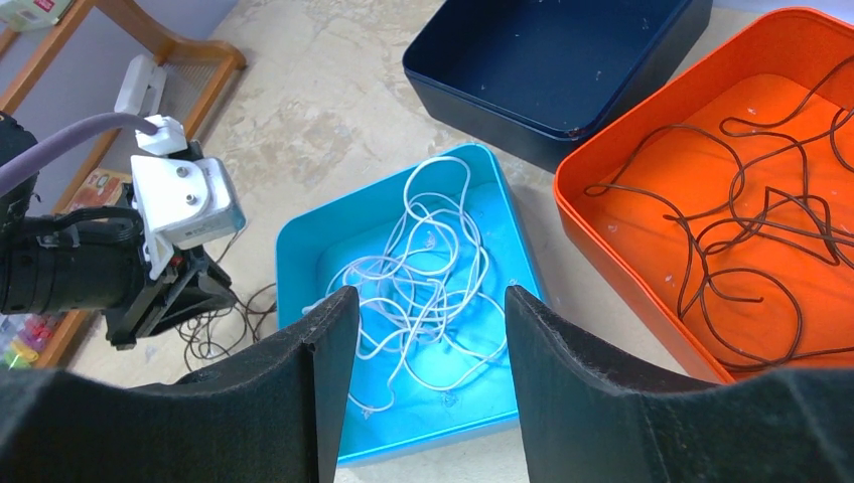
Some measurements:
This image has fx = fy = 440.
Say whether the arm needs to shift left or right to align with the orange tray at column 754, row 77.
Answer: Right
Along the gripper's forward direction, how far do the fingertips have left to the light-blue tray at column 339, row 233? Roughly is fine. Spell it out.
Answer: Sixteen centimetres
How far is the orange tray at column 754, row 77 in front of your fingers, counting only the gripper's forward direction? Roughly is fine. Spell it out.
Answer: Twenty centimetres
